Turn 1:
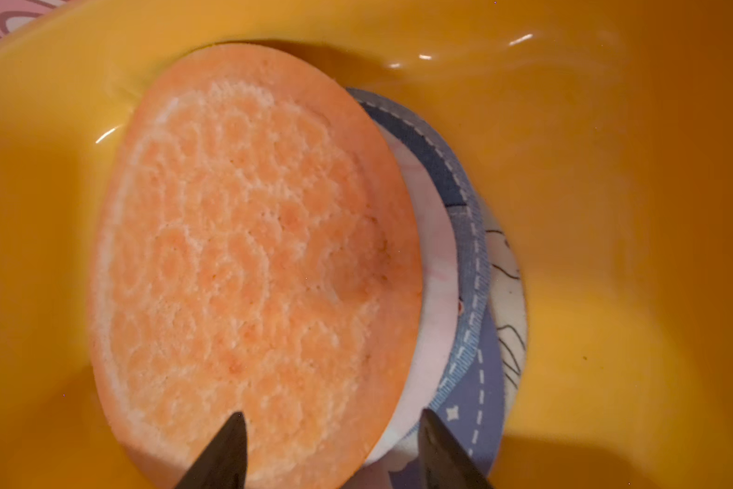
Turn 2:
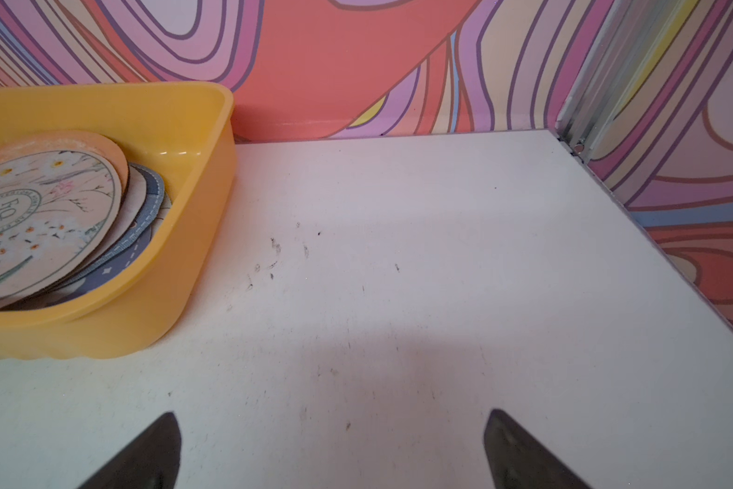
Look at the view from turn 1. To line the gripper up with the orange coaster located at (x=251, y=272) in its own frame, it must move 1.4 centimeters up.
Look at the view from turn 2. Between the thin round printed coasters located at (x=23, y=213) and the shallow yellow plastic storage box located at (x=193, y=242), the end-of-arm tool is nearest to the shallow yellow plastic storage box.
